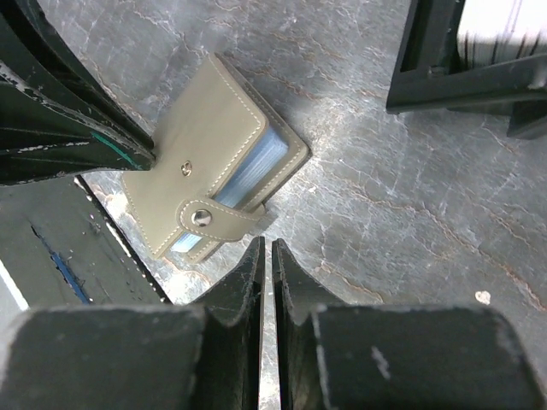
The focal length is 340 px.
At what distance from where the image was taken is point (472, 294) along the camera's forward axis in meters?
0.160

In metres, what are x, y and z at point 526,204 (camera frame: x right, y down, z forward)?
(0.115, -0.001, 0.150)

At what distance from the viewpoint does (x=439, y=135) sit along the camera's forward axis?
0.531 ft

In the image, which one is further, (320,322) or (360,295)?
(360,295)

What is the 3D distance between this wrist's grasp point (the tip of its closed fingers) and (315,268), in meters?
0.051

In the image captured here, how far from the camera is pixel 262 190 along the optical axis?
0.621ft

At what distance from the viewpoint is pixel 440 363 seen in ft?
0.102

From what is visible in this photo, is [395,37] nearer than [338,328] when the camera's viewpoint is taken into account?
No

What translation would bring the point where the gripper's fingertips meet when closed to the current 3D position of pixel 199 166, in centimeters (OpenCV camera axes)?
(-3.6, -3.9, 2.7)

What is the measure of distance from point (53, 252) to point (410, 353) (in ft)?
0.989

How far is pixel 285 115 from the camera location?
19.0cm

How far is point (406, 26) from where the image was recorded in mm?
136

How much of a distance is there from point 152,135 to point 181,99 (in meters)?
0.031

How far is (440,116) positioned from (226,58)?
0.125 m

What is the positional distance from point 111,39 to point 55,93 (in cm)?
12.6

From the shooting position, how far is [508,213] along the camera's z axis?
153mm

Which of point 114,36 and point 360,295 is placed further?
point 114,36

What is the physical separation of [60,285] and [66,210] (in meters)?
0.060

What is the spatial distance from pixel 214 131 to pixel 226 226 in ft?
0.164

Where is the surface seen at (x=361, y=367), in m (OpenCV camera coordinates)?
(0.008, 0.015, 0.031)

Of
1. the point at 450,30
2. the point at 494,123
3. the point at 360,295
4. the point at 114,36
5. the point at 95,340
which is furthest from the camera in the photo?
the point at 114,36

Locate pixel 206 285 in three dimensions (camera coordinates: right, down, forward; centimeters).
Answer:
(-4.3, 5.2, 21.7)

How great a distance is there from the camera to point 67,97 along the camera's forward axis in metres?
0.143

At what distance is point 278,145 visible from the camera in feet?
0.564

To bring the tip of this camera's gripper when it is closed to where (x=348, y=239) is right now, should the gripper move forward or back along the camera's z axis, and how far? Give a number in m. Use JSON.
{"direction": "forward", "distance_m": 0.032}

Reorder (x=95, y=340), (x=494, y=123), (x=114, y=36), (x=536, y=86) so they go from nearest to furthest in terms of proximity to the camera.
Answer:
1. (x=95, y=340)
2. (x=536, y=86)
3. (x=494, y=123)
4. (x=114, y=36)

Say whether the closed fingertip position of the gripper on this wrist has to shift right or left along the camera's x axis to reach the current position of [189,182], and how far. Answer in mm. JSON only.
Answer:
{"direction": "left", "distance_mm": 42}
